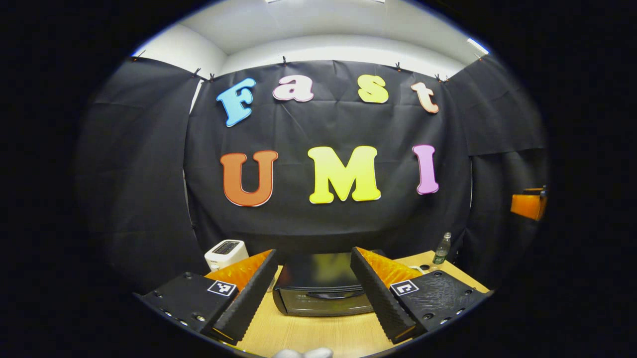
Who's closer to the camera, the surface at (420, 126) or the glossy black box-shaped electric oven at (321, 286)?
The glossy black box-shaped electric oven at (321, 286) is closer.
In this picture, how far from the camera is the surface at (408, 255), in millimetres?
Depth: 665 mm.
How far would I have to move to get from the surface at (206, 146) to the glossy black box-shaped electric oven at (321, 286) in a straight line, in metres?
~0.853 m
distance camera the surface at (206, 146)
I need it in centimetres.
66.9 cm, roughly.
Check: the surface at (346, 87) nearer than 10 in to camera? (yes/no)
no
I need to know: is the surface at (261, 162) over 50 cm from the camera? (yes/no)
yes
